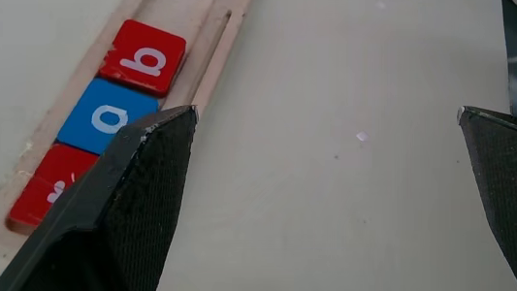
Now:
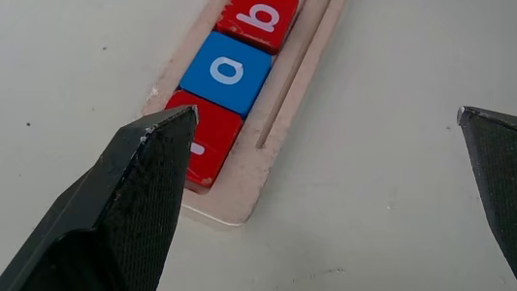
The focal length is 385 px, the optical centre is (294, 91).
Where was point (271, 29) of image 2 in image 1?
[157, 73]
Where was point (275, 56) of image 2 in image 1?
[163, 100]
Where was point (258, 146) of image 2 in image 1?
hidden
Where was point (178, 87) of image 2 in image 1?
[56, 140]
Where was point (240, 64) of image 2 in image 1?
[124, 111]
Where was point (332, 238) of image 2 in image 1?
[222, 280]
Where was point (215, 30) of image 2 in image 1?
[98, 77]
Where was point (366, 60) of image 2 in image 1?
[255, 98]
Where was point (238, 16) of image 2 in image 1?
[121, 61]
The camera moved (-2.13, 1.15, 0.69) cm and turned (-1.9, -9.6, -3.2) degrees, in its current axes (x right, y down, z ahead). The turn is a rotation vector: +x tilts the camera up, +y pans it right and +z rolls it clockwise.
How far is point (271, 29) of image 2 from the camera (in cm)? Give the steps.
Same point in image 1: (157, 73)
Lens distortion: small
With the camera's turn undone = (157, 73) rotated by (1.9, 9.6, 3.2) degrees = (227, 56)
Parallax in x = 227 - 271 = -44 px
Pixels from centre = 227 - 294 = -67 px
Depth = (focal length · move right - pixels from centre · move ahead) / parallax = (385 · (-2.13) - (-67) · 0.69) / (-44) = (-820.05 - (-46.23)) / (-44) = -773.82 / (-44) = 17.6 cm
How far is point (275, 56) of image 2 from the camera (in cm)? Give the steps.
Same point in image 1: (163, 100)
Lens distortion: small
With the camera's turn undone = (163, 100) rotated by (1.9, 9.6, 3.2) degrees = (232, 82)
Parallax in x = 232 - 275 = -43 px
Pixels from centre = 232 - 294 = -62 px
Depth = (focal length · move right - pixels from centre · move ahead) / parallax = (385 · (-2.13) - (-62) · 0.69) / (-43) = (-820.05 - (-42.78)) / (-43) = -777.27 / (-43) = 18.1 cm
